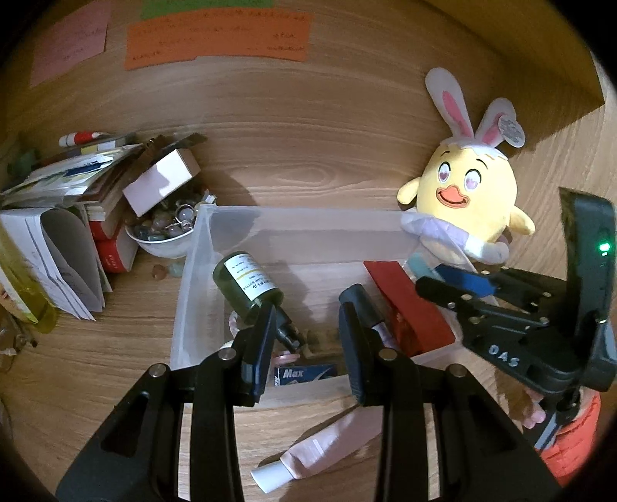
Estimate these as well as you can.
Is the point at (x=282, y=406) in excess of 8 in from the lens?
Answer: No
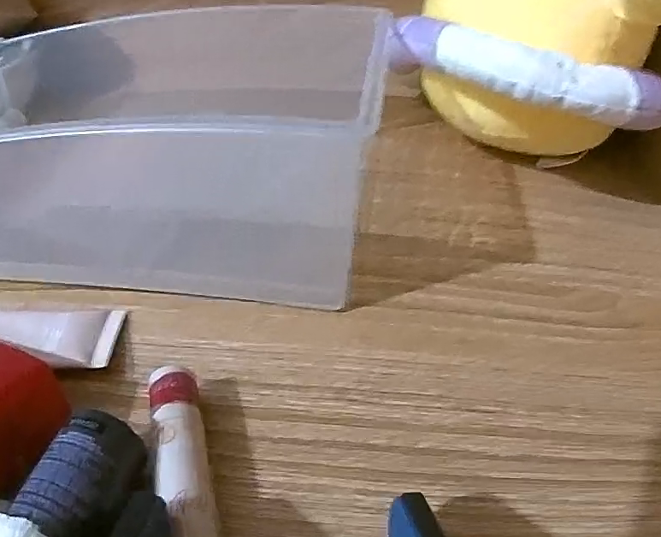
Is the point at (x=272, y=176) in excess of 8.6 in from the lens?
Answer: No
